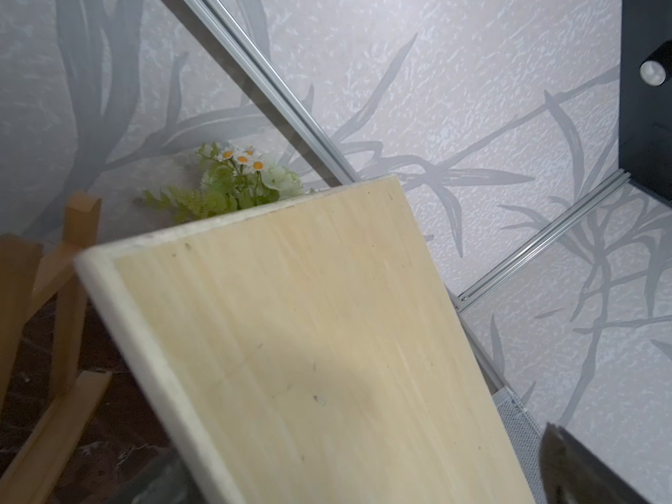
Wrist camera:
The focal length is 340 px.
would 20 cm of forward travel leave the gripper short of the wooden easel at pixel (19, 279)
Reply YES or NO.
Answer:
NO
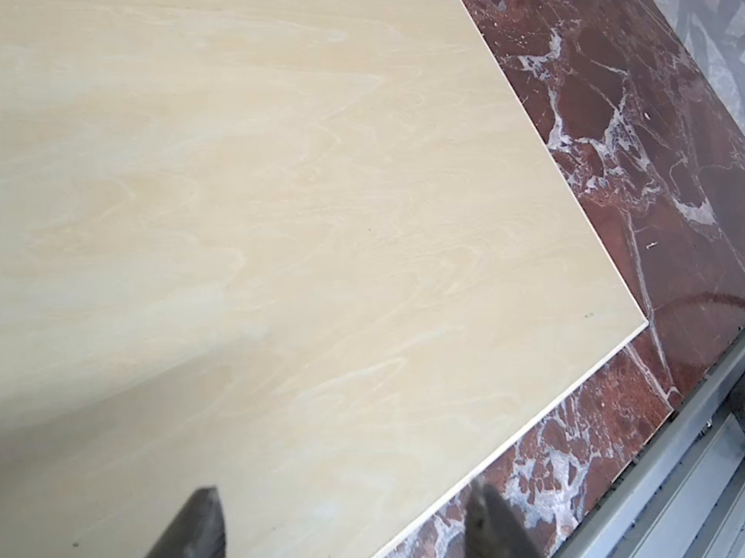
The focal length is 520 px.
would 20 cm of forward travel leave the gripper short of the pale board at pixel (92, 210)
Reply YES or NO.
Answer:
NO
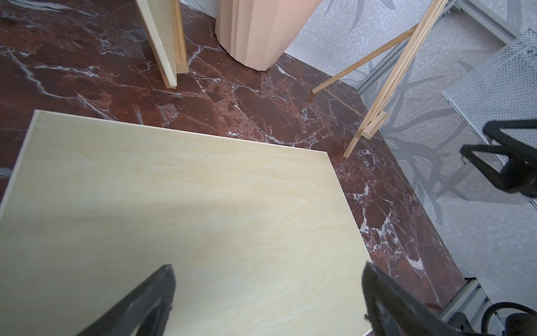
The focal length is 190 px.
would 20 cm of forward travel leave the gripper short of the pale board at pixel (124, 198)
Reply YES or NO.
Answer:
NO
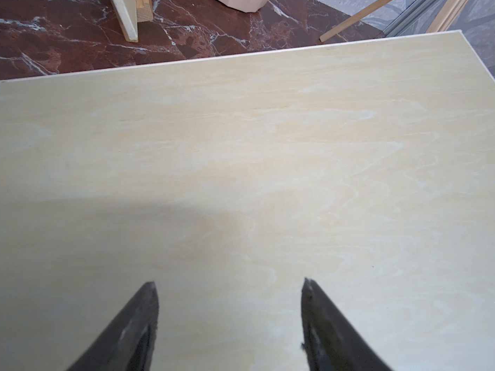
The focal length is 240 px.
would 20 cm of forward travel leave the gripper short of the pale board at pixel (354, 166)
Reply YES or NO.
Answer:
NO
